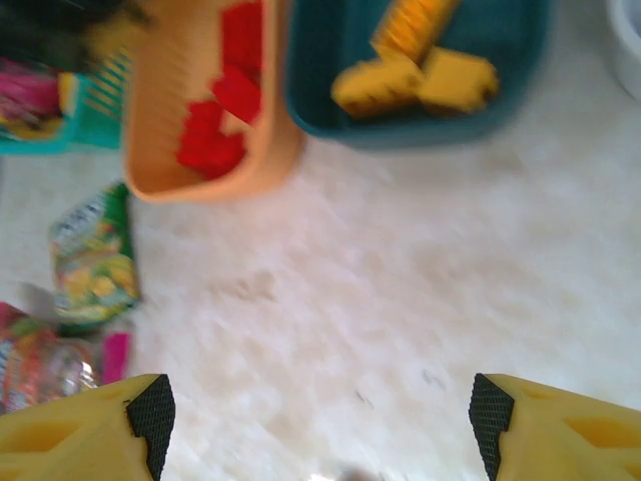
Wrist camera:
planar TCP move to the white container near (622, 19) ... Right 14.2 centimetres, up 8.8 centimetres.
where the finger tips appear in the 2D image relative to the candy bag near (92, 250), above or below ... Below.
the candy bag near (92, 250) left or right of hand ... Left.
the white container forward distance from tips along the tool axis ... 14.2 centimetres.
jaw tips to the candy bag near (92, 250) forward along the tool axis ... 31.4 centimetres.
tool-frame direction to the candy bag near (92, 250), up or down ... Down.
